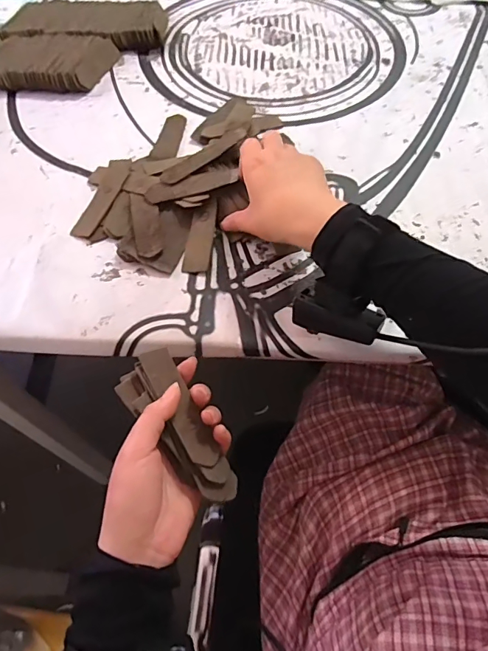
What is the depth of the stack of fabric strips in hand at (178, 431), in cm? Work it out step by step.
Opposite edges: (141, 355), (221, 503)
Actual size ~ 12.8 cm
Size in the image = sqrt((221 - 141)**2 + (503 - 355)**2) = 168 px
Focal length ~ 440 px
Distance = focal length * actual size / size in the image = 440 * 12.8 / 168 = 33.5 cm
